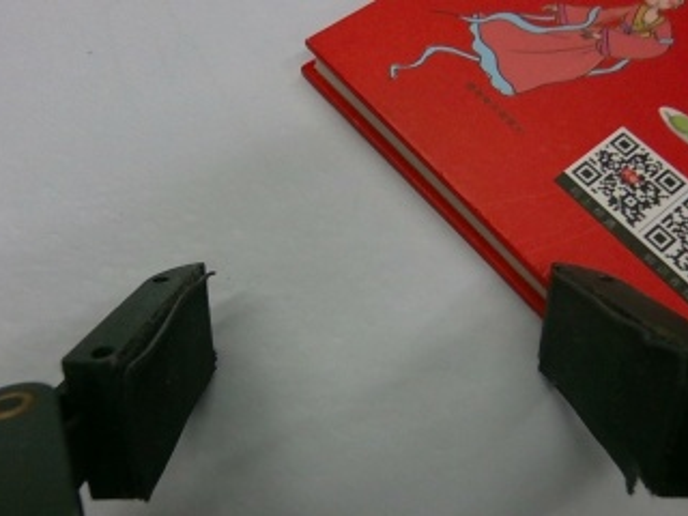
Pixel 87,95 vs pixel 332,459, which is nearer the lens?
Pixel 332,459
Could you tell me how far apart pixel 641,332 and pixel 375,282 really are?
~5.7 centimetres
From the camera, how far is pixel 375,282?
~11.0 centimetres
